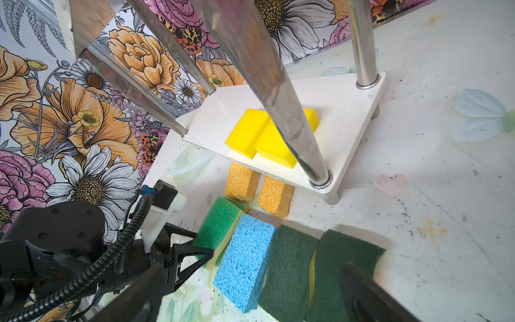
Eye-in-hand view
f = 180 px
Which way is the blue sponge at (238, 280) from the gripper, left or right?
left
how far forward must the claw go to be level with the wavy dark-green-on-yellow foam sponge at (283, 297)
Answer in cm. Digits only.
8.1
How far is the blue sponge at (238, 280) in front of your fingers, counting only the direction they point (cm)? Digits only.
11.7
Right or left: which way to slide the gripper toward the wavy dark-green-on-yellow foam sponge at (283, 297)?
right
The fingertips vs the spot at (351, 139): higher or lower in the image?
lower
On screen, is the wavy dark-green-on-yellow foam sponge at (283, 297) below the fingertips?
yes
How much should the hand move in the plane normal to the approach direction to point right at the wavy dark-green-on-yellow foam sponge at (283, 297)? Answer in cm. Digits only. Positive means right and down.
[4.3, 16.1]
